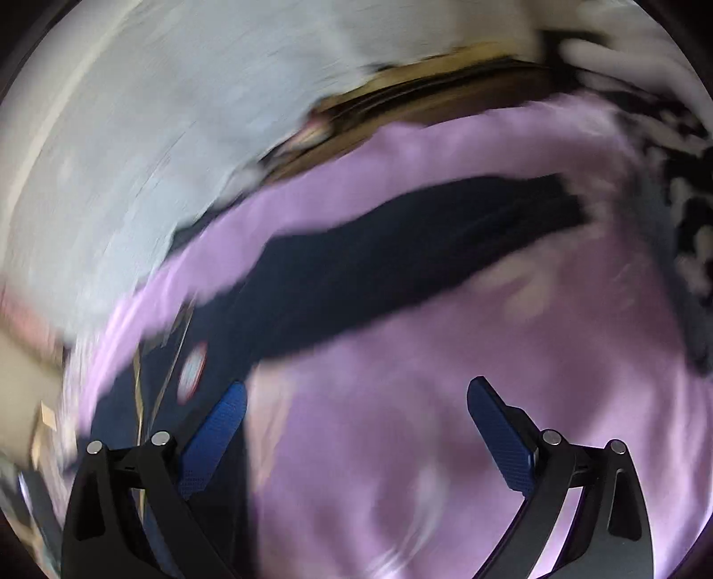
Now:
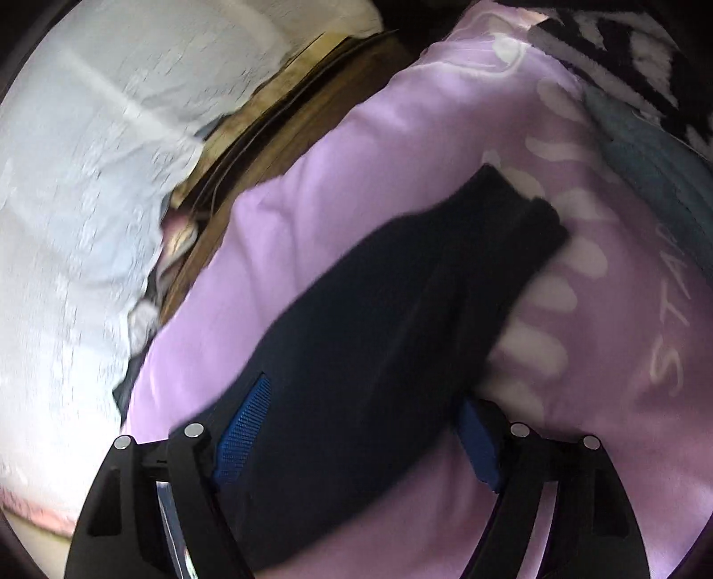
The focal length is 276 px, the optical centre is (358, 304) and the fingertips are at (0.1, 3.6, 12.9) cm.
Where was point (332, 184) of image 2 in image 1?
[467, 144]
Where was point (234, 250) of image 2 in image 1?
[378, 153]
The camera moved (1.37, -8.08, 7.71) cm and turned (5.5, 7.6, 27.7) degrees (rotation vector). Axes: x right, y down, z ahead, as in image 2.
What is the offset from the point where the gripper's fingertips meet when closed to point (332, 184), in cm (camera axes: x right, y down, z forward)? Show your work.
In image 1: (467, 144)
Lens distortion: too large to triangulate
Estimated depth ≈ 16.3 cm
Right of the camera ≈ -1.7 cm
Down from the camera ≈ -7.7 cm
From the fingertips = (right, down, depth) - fingertips = (-1.7, -7.7, 16.3) - (0.1, 3.6, 12.9) = (-1.8, -11.3, 3.4) cm
Between the fingers? no
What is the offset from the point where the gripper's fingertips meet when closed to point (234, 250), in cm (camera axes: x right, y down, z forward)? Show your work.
In image 1: (378, 153)
Lens distortion: too large to triangulate
Estimated depth ≈ 21.1 cm
Right of the camera ≈ -10.4 cm
Down from the camera ≈ -4.6 cm
From the fingertips = (right, down, depth) - fingertips = (-10.4, -4.6, 21.1) - (0.1, 3.6, 12.9) = (-10.5, -8.2, 8.2) cm
Between the fingers? no
